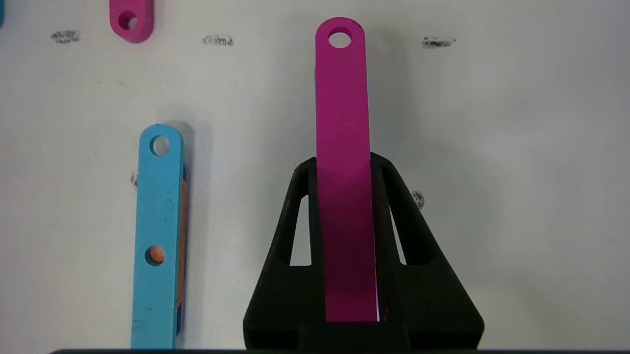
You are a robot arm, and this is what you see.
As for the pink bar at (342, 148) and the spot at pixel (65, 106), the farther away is the spot at pixel (65, 106).
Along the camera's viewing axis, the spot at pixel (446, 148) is 15 cm out.
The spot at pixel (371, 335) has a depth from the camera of 7 cm.
